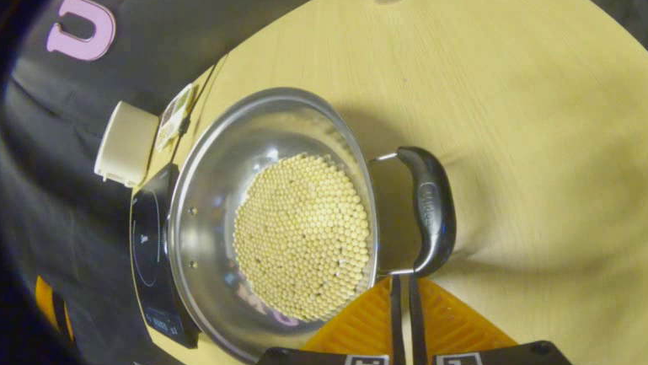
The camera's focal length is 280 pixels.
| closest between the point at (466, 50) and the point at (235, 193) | point at (466, 50) |
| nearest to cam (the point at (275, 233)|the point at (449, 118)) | point at (449, 118) |
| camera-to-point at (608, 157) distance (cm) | 11.6 |
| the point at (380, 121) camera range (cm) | 25.0 |
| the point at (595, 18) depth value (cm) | 12.2 |
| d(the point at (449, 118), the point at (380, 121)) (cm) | 6.8 |
